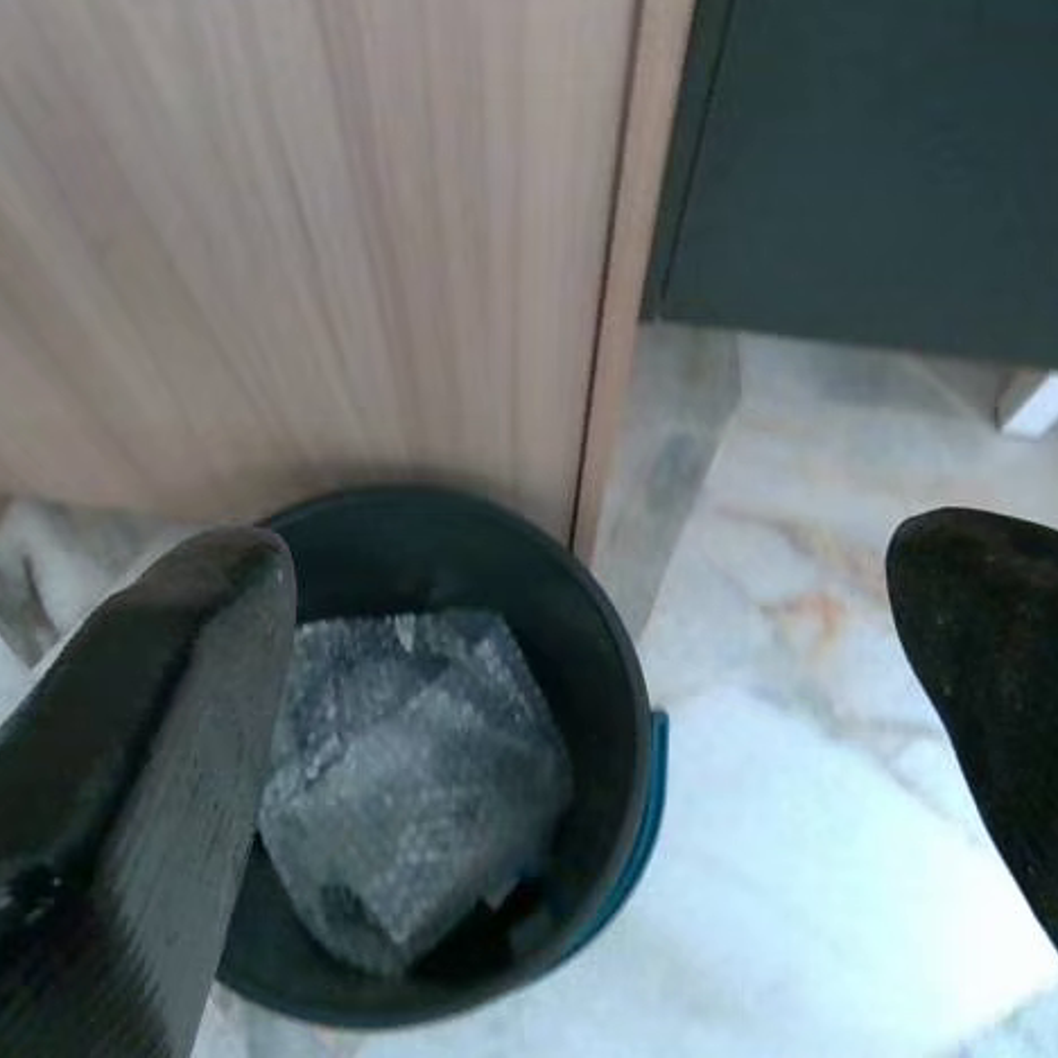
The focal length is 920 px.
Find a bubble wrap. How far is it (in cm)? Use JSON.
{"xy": [414, 796], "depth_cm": 62.6}
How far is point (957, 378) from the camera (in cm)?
87.9
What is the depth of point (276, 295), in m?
0.440
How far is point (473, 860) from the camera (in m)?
0.613
